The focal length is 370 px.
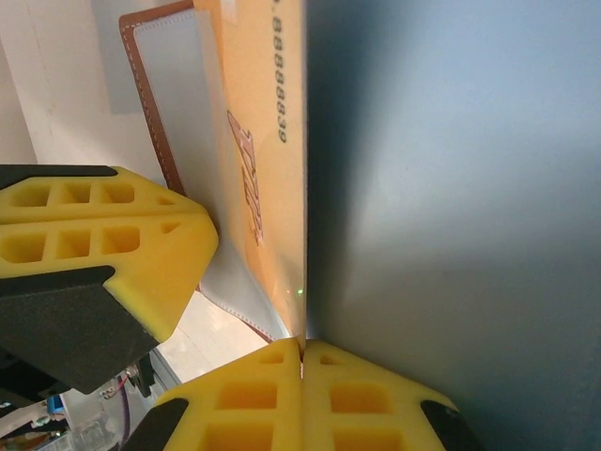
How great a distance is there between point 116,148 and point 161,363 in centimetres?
16.4

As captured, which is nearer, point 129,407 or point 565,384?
point 565,384

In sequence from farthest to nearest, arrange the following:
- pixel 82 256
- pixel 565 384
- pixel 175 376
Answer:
pixel 175 376, pixel 82 256, pixel 565 384

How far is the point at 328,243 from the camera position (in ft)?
0.302

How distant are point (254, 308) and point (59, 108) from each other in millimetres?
273

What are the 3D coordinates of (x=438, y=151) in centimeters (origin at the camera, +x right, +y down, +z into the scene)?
(2.4, -1.3, 6.4)

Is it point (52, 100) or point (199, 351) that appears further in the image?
point (52, 100)

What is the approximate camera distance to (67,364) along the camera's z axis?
101 mm

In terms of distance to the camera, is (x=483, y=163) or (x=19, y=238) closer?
(x=483, y=163)

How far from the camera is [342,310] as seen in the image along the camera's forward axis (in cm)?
9.5

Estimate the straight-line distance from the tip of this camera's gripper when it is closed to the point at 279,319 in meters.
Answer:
0.016

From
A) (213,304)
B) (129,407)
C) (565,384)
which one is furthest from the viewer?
(129,407)

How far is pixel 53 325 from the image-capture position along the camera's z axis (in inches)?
3.57

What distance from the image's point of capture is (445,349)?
0.074m

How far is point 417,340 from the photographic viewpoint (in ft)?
0.259

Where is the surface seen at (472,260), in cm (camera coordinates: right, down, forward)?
(3.1, 0.6, 6.5)

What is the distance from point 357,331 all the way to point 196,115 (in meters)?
0.074

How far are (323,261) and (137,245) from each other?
2.16 inches

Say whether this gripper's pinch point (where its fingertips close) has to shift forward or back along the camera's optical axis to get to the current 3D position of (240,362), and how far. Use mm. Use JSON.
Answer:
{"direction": "back", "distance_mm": 17}

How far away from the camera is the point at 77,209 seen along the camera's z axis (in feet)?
0.352

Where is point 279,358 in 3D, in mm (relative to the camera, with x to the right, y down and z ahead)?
(-4, 29, 80)

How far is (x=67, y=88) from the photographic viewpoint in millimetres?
252

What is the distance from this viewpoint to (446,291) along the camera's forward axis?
0.070 meters

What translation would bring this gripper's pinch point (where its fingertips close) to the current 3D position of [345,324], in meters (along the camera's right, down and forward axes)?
(0.011, -0.008, 0.002)

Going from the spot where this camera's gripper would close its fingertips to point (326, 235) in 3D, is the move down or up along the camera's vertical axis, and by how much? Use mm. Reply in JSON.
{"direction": "up", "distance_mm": 31}

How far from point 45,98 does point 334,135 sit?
34.9 centimetres

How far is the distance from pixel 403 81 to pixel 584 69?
26mm
